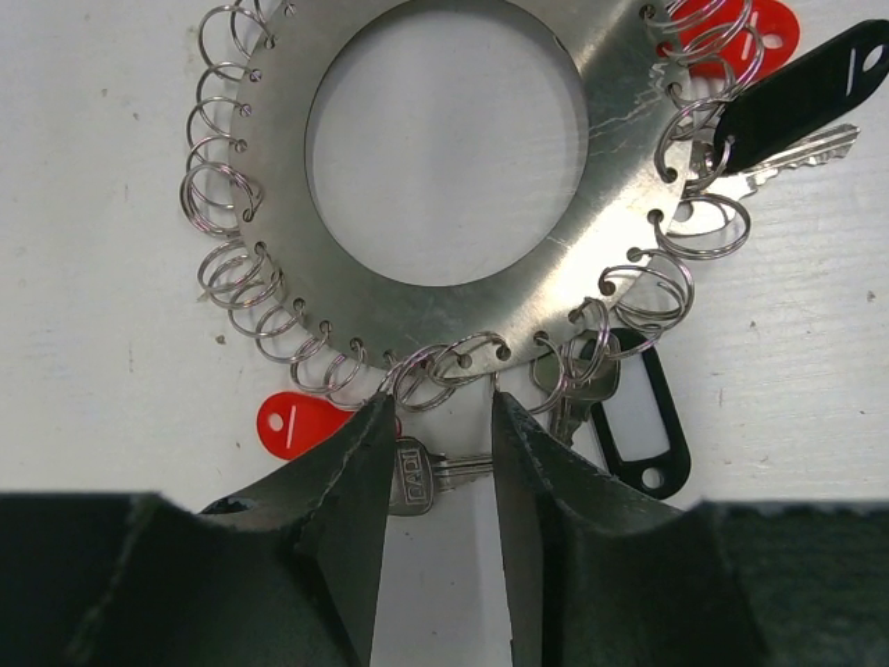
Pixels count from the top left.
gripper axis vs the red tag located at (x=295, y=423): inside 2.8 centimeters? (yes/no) no
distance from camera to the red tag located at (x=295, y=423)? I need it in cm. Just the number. 17.4
